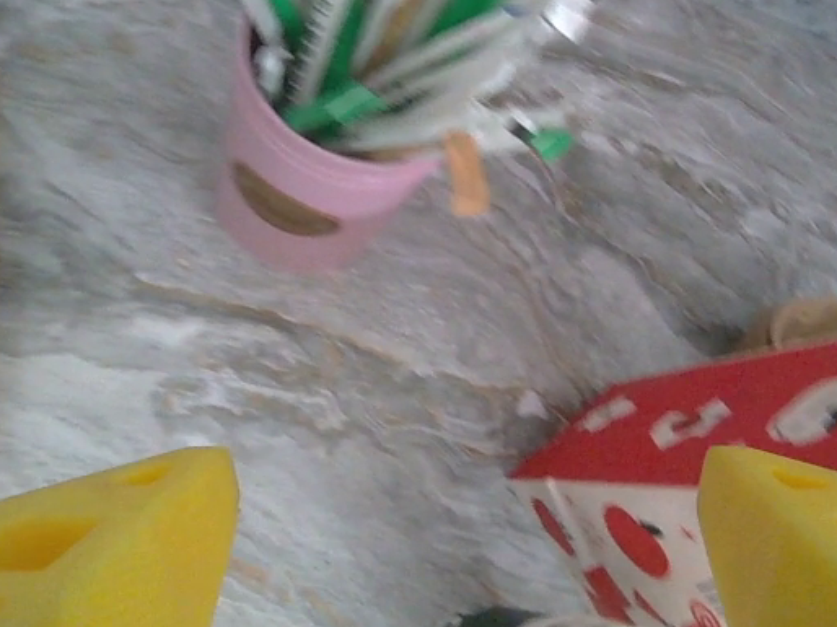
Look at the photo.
Question: Left or right: in which direction does the bag at x=793, y=420 need to move to be horizontally centred, with the camera kept still?
Answer: Left

Question: If the gripper were moved 30 centimetres forward, would its fingertips pass beyond the pink cup at x=306, y=192? Answer yes or no.
Answer: Yes

Question: Which way across the photo must the bag at x=793, y=420 be dragged so that it reaches the pink cup at x=306, y=192? Answer right or left.
Answer: Left

Question: If the gripper moves 20 centimetres forward, will its fingertips overshoot the bag at x=793, y=420? Answer yes or no.
Answer: Yes

Question: Which vertical direction in the frame gets the bag at x=793, y=420 over to the pink cup at x=306, y=192?
Answer: Up

